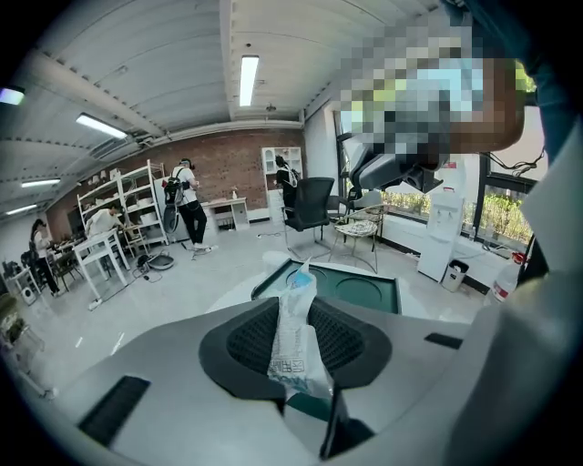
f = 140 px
Prompt: How far is the spot at (342, 110) from me, looking through this camera, in m? Round it. Reply in plain English.
Response: The estimated depth of the spot at (342, 110) from the camera is 2.7 m.

Prompt: Which object lies further away from the lens, the spot at (331, 111) or the spot at (261, 200)? Reply in plain English.
Response: Given the spot at (331, 111) and the spot at (261, 200), the farther one from the lens is the spot at (261, 200).

Prompt: From where the camera is, is the spot at (309, 181) the more distant one compared to the spot at (324, 175)?
Response: no

Prompt: Distance of the spot at (324, 175) relative to the spot at (309, 181), in m? Round it. Reply in plain English.
Response: The direct distance between the spot at (309, 181) and the spot at (324, 175) works out to 2.4 m.

Prompt: Need depth of the spot at (311, 105) from the camera. Answer in m. Round it. Reply in plain English.
Response: From the lens, the spot at (311, 105) is about 3.0 m away.

Prompt: Please determine how far apart the spot at (342, 110) and the spot at (331, 111) are. Answer in m. Round it. Reply in plain English.
Response: The distance separating the spot at (342, 110) and the spot at (331, 111) is roughly 0.3 m.

